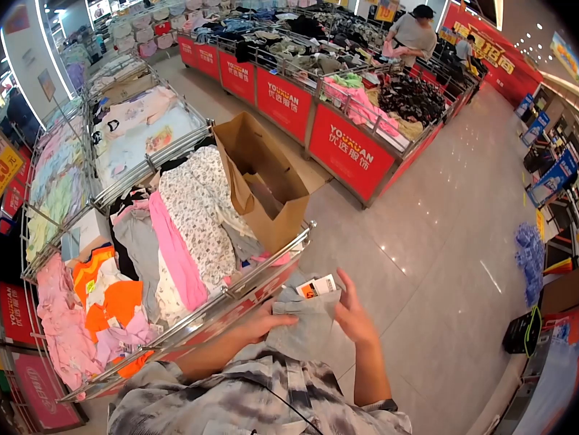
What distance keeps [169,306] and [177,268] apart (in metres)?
0.15

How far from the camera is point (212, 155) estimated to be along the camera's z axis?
0.91 metres

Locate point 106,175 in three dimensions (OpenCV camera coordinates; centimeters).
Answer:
(-105.7, -25.2, 94.3)

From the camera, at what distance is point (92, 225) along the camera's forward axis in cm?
69.9

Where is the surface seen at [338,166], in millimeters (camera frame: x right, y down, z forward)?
(397, -409, 1726)

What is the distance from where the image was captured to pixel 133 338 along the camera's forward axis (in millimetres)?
584

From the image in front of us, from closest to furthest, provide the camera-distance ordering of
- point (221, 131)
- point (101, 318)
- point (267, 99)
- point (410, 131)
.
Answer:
1. point (221, 131)
2. point (101, 318)
3. point (410, 131)
4. point (267, 99)

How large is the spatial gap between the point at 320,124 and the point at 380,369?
1.61 meters

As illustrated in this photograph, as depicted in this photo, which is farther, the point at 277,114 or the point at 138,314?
the point at 277,114

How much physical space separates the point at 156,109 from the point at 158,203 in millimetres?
838

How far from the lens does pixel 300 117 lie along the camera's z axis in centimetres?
173.9

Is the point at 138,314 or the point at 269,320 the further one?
the point at 138,314

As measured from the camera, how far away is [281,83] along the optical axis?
162.6 cm

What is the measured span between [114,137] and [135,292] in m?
1.11

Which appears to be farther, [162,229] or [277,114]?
[277,114]

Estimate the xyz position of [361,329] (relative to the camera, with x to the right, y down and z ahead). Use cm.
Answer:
(13.6, 20.8, 36.2)

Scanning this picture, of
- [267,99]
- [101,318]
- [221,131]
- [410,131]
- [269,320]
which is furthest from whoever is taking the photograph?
[267,99]

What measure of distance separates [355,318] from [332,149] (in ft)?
4.94

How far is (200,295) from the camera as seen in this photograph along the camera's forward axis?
0.72 meters

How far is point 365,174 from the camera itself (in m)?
1.54

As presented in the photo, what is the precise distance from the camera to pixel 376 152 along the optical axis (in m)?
1.33

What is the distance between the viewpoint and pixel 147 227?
804 millimetres

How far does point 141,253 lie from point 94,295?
0.31 m
